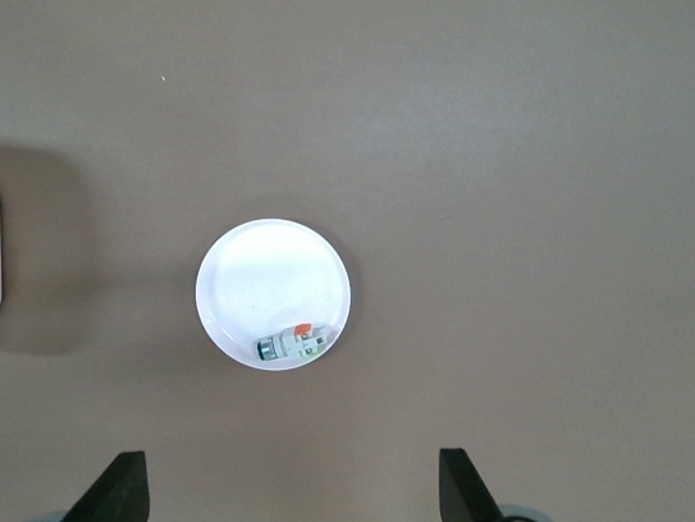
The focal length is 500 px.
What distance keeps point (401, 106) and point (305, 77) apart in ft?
0.372

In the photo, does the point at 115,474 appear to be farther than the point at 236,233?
No

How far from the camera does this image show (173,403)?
0.619 meters

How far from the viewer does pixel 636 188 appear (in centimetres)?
58.7

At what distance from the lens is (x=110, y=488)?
12.1 centimetres

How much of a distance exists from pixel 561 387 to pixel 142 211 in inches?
21.91

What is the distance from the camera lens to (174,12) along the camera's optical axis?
1.811 feet

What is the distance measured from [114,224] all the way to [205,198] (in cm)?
11.6

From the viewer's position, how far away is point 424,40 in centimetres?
56.0

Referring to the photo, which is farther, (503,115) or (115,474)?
(503,115)

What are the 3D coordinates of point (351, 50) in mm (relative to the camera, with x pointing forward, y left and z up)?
(560, -4, 235)

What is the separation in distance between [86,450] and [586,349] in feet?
2.147

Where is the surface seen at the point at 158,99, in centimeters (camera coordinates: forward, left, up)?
(56.5, 21.8, 18.6)

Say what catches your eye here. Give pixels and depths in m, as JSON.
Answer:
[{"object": "pink plate", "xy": [260, 278], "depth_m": 0.593}]

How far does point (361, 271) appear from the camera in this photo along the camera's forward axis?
0.597 metres

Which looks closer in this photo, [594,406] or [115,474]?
[115,474]

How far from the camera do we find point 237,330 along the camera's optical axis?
601 millimetres

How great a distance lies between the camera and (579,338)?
612 millimetres
